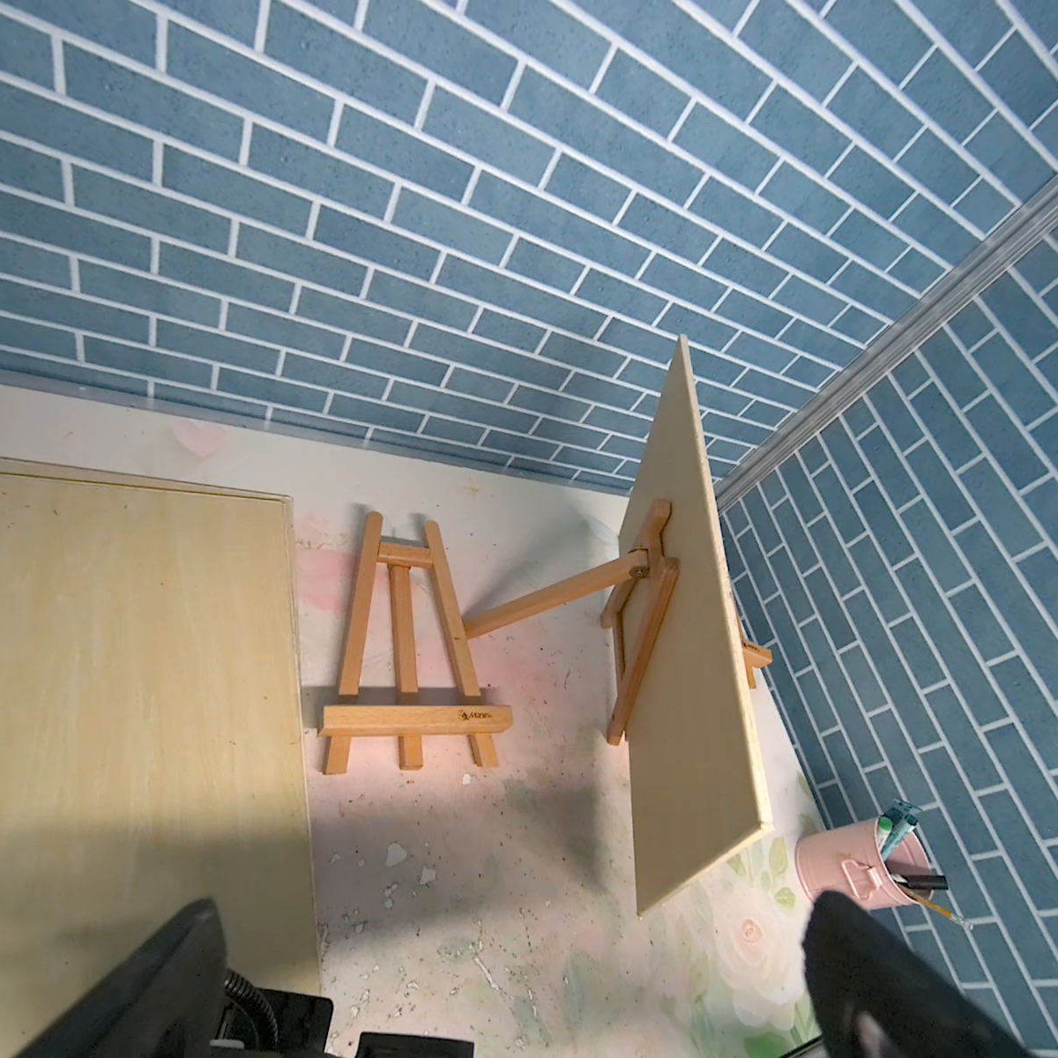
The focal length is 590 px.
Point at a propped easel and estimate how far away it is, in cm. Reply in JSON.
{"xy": [466, 714], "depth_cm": 59.4}
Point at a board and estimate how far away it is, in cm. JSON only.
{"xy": [67, 773], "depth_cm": 44.7}
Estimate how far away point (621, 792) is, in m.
0.695
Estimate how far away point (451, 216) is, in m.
0.572
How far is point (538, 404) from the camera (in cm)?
81.4
